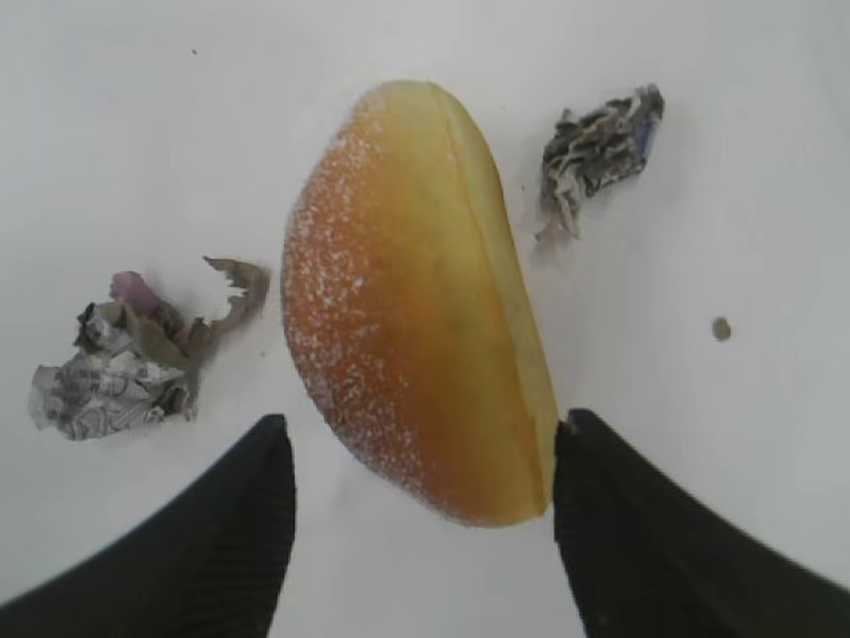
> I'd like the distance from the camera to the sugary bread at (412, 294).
15 centimetres
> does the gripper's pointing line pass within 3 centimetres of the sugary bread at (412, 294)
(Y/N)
Y
